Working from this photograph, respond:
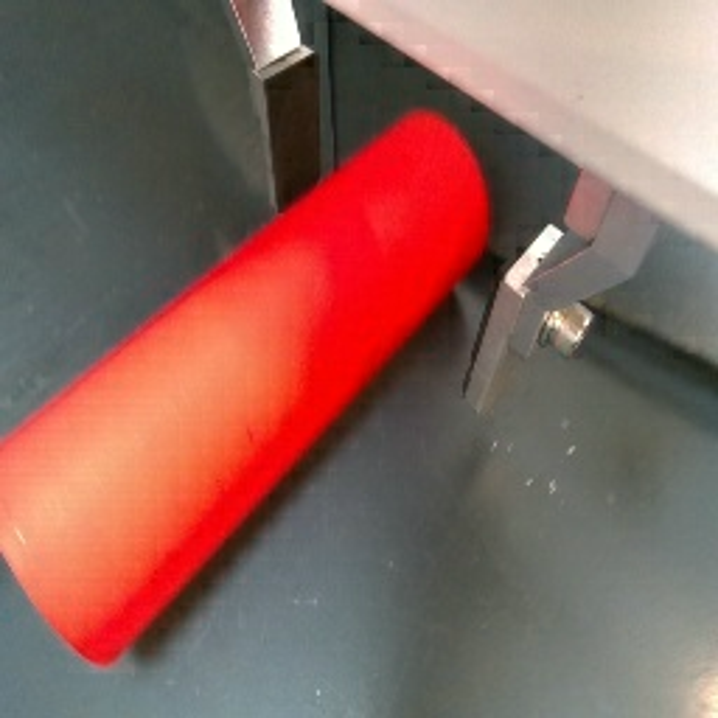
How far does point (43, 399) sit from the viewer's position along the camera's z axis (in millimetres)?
143

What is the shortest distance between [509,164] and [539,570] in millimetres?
113

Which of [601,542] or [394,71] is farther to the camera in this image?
[394,71]

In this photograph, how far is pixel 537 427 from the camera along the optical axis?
146mm

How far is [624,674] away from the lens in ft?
0.362

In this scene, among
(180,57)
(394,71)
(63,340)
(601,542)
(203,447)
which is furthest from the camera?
(394,71)

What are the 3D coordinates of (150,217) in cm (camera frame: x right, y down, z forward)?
(-7.5, -4.1, 16.3)

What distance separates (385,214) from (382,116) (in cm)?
7.9

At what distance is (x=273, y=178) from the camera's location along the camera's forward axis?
154 mm

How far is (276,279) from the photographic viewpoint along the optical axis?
0.120 m

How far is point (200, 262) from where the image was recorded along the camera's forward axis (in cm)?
17.3

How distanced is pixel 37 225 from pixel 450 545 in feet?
0.502

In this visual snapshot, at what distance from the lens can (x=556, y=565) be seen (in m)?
0.124

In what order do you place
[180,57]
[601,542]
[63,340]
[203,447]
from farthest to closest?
[180,57]
[63,340]
[601,542]
[203,447]

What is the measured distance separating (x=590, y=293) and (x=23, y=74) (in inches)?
7.01

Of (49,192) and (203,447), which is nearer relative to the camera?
(203,447)

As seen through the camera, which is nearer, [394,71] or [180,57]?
[180,57]

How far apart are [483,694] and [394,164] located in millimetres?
117

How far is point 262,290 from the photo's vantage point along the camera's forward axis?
11.8cm

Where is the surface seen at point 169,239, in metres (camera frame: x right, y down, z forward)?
(-0.069, -0.035, 0.166)

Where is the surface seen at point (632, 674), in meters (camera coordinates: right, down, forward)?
(0.071, 0.059, 0.110)

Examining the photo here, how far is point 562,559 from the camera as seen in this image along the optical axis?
4.92 inches

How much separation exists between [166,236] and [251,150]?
46mm
